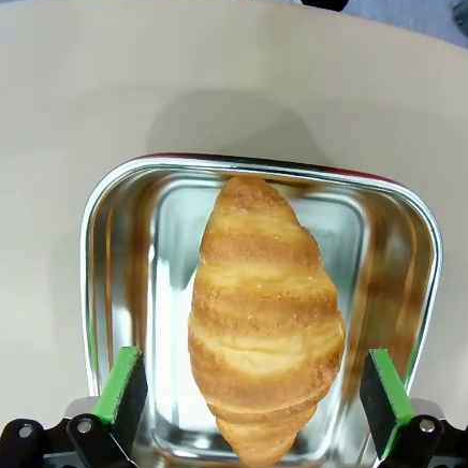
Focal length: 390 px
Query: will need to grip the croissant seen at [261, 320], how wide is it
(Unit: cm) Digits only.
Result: 6.3
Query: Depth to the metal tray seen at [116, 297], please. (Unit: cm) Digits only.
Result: 15.6
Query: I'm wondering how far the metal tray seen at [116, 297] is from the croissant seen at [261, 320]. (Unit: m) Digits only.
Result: 0.064
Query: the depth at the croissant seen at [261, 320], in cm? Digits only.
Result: 13.8
